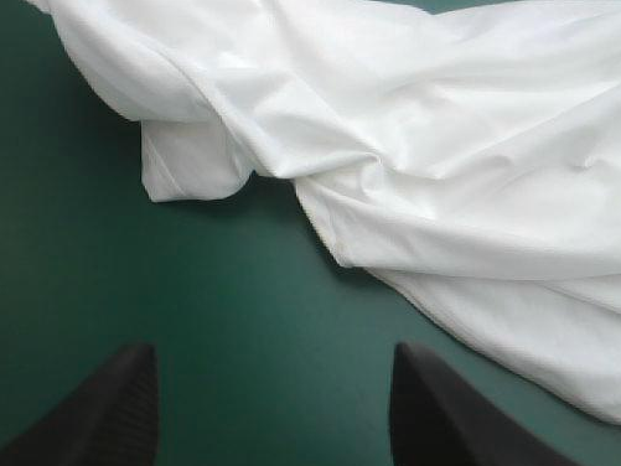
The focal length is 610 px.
Of the two, the surface at (96,410) and the T-shirt seen at (425,156), the farther is the T-shirt seen at (425,156).
The surface at (253,417) appears at a camera distance of 0.317 meters.
distance from the surface at (564,364) to the T-shirt seen at (425,156) is roughly 0.128 meters
